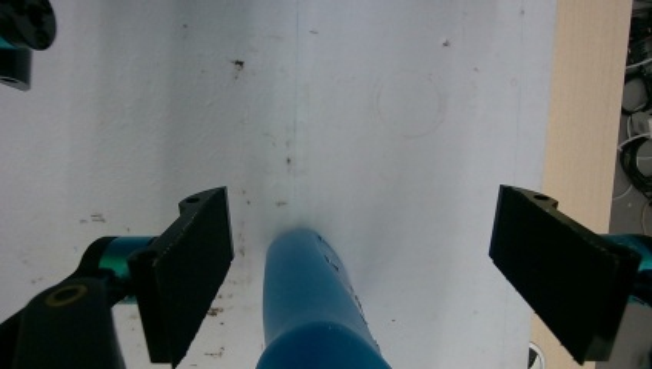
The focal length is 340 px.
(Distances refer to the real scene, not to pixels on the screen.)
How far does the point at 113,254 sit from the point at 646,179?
1529 mm

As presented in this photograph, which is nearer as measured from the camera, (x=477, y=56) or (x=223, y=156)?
(x=223, y=156)

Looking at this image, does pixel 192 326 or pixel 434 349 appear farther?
pixel 434 349

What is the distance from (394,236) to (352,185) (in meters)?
0.053

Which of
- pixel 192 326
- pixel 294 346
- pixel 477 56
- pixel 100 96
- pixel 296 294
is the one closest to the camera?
pixel 192 326

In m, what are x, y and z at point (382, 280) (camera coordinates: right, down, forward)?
(0.045, 0.077, 0.266)

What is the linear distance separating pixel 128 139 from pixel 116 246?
185mm

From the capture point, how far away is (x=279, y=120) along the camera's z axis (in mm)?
242

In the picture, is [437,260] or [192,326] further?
[437,260]

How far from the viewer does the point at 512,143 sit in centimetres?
27.1

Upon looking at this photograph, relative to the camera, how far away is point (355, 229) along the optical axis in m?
0.258

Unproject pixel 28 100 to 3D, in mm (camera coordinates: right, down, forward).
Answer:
(-195, -55, 218)

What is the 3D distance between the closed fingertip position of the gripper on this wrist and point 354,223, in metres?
0.148

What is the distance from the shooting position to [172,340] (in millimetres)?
68

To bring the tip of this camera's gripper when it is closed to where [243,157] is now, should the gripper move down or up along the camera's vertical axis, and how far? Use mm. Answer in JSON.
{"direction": "up", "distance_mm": 26}

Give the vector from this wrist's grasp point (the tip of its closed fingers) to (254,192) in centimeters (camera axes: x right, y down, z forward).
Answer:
(-6.1, 0.0, 13.2)

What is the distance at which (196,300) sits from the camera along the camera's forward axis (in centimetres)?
7.8

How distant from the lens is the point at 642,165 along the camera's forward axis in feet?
3.624

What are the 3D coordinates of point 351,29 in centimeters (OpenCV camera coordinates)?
(1.9, -11.3, 24.4)

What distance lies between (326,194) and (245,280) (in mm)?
89

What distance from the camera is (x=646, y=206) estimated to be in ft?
3.689

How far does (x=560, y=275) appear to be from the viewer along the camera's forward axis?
0.077m

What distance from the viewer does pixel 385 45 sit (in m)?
0.249

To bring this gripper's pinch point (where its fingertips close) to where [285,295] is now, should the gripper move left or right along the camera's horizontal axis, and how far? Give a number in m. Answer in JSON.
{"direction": "left", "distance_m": 0.026}

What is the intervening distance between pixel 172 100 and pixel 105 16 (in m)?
0.068

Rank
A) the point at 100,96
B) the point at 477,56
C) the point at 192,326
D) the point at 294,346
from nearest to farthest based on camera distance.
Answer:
the point at 192,326
the point at 294,346
the point at 100,96
the point at 477,56

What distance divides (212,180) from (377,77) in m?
0.143
